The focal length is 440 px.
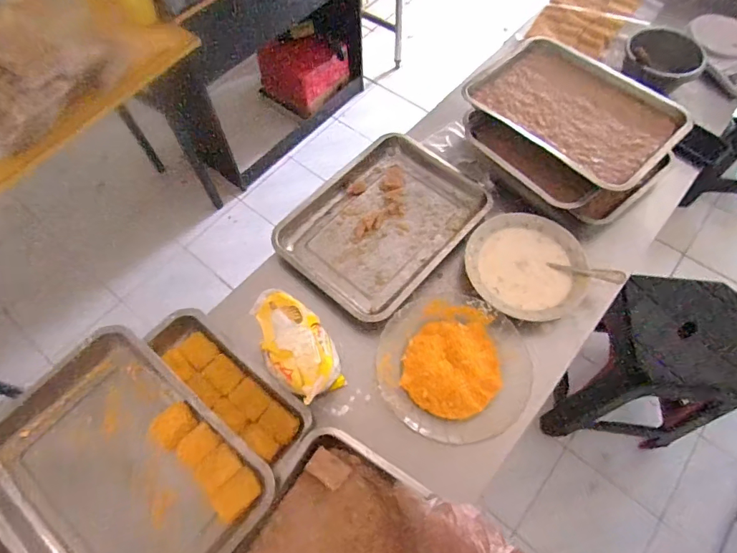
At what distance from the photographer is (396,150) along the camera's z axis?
846 millimetres

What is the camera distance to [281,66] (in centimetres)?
174.3

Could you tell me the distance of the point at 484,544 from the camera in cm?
46.1

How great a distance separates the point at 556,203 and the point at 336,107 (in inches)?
55.70

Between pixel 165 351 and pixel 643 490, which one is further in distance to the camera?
pixel 643 490

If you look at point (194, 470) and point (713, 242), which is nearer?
point (194, 470)

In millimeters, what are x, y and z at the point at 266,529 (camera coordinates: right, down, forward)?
(-131, 322, 561)

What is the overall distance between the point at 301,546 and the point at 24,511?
347 mm

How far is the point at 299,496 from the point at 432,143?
66.7 cm

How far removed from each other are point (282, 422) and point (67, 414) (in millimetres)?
290

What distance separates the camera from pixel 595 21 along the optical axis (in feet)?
2.999

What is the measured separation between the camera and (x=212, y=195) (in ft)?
5.662

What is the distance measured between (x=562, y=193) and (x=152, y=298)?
5.033 ft

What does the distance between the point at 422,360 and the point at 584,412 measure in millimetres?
911

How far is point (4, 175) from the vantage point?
983mm

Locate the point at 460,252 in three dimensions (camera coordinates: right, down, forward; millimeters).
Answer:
(153, -40, 741)

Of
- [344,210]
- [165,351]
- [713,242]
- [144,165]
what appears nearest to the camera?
[165,351]

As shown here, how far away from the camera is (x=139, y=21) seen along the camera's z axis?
3.834 ft

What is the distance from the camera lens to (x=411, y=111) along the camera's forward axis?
6.507ft

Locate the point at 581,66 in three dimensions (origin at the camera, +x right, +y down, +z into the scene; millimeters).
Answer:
(398, -392, 831)

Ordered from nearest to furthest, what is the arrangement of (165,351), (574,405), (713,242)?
(165,351) < (574,405) < (713,242)

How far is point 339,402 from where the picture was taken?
2.157ft

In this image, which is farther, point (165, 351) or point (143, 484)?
point (165, 351)
